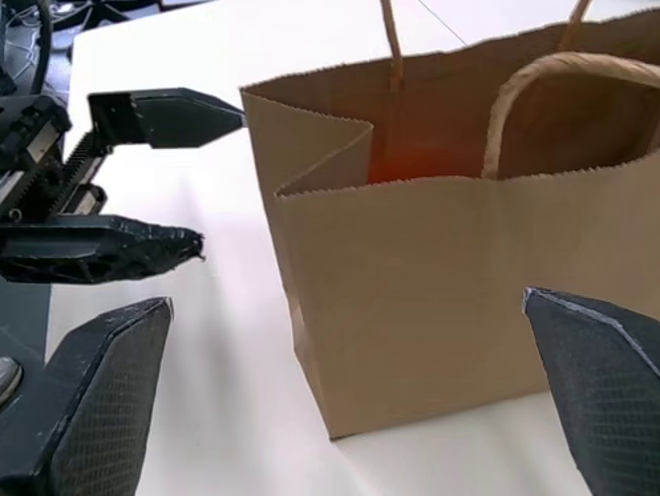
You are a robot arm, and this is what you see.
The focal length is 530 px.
1. how far pixel [24, 129] from pixel [153, 355]
(Unit: mm) Tell me briefly.
About 146 millimeters, straight-line.
2. How far is pixel [392, 115] from me, looking through this camera, in mm? Tell me briefly.
About 206 millimeters.
3. In terms of depth, which comes first from the camera: pixel [658, 270] or pixel [420, 216]? Tell me briefly.
I'd say pixel [420, 216].
4. Which lies at the greater depth: pixel [153, 355] or pixel [24, 129]? Tell me briefly.
Pixel [24, 129], I'd say.
5. For this image, is the camera closer to pixel [126, 408] or not, when compared with pixel [52, 121]?
Yes.
